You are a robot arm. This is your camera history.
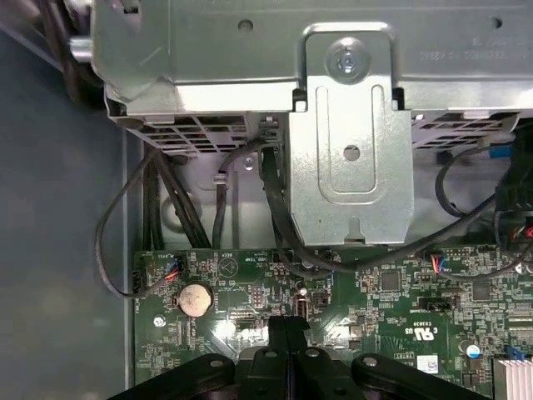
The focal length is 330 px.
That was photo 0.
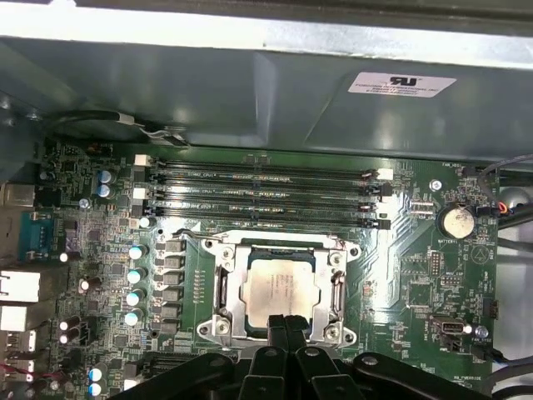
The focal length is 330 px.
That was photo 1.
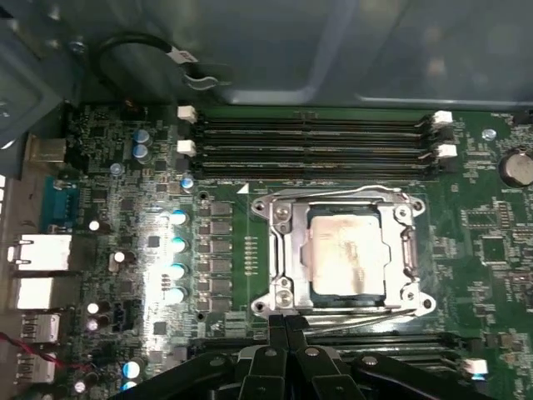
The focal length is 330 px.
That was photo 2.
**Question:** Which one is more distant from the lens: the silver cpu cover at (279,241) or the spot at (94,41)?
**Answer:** the silver cpu cover at (279,241)

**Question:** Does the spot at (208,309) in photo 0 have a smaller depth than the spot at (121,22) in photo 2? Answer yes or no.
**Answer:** no

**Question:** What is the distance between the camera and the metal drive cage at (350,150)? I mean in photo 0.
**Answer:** 13.0 centimetres

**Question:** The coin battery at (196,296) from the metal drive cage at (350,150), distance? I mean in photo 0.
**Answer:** 13.1 centimetres

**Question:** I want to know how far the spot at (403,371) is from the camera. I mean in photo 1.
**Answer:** 10.1 centimetres

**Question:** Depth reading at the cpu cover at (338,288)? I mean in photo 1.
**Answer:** 20.8 centimetres

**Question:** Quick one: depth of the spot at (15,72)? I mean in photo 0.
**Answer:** 11.5 centimetres

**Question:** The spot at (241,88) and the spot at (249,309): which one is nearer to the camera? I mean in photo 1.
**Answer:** the spot at (241,88)

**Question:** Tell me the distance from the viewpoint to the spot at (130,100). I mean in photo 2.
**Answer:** 18.1 centimetres

